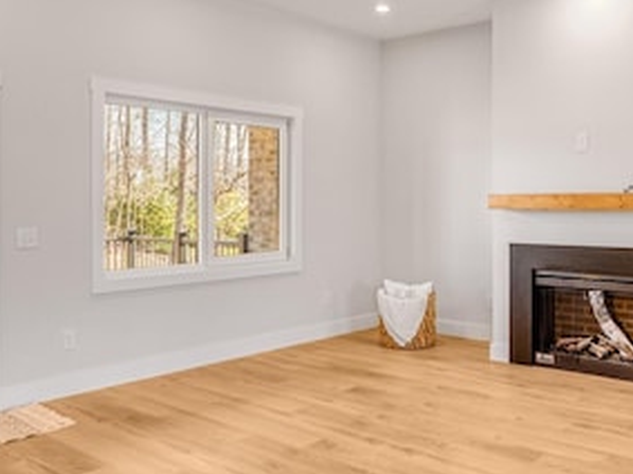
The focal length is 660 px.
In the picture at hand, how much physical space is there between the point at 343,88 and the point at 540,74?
2.10 meters

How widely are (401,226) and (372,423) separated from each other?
308 cm

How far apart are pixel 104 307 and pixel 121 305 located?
0.13 m

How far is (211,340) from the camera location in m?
5.36

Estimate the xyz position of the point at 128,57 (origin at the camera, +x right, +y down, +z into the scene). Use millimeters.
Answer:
(-1272, -1266, 4855)

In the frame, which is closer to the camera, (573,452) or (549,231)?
(573,452)

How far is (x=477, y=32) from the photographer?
5.86 meters

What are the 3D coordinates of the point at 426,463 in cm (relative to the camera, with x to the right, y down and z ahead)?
(54, 108, 312)

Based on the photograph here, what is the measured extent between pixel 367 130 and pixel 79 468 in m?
4.18

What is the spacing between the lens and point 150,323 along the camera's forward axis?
5030 mm

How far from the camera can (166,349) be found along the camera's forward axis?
16.7 feet

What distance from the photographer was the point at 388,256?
6700 millimetres

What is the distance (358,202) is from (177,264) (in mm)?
1985

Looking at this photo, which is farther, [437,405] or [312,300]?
[312,300]

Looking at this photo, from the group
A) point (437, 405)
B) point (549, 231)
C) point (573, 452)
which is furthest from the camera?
point (549, 231)

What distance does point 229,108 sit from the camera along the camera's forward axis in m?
5.39

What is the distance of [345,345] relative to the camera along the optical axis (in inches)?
231

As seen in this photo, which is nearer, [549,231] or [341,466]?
[341,466]

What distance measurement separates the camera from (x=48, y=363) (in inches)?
178

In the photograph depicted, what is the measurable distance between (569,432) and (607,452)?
32 centimetres

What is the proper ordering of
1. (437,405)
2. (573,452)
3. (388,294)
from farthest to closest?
(388,294) → (437,405) → (573,452)

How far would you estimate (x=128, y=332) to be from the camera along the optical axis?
491cm

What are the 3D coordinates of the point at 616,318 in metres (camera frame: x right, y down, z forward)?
(2.22, 0.61, 4.59)
